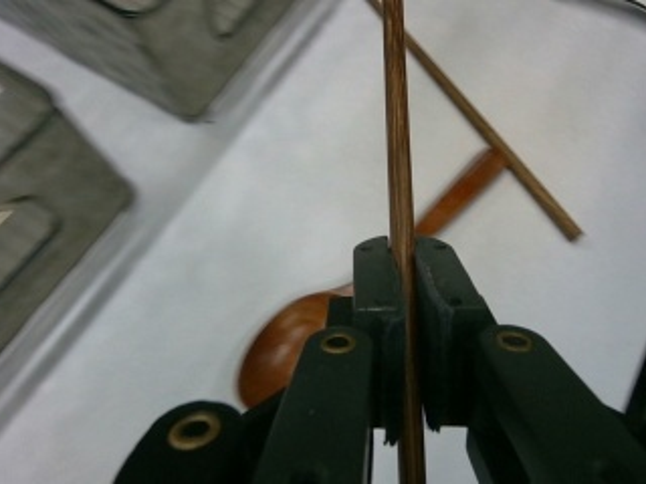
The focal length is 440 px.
the wooden spoon near (283, 341) depth (from camera): 0.20 m
the surface at (358, 162) depth (from camera): 0.24 m
depth reading for the surface at (140, 111): 0.25 m
